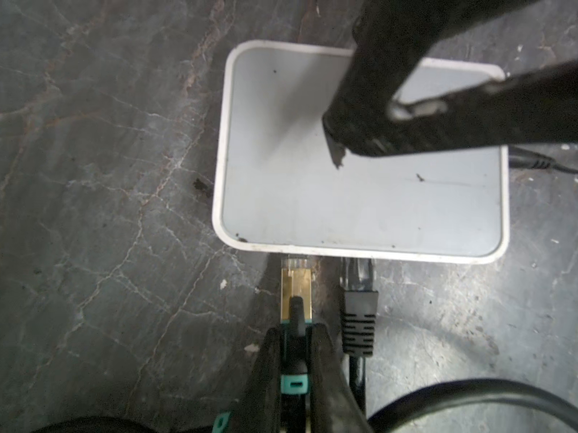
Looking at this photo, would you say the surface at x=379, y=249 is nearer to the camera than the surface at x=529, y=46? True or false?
True.
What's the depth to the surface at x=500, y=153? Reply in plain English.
The surface at x=500, y=153 sits 3.4 in from the camera.
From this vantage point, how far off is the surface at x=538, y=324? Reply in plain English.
The surface at x=538, y=324 appears at a camera distance of 4.1 in.
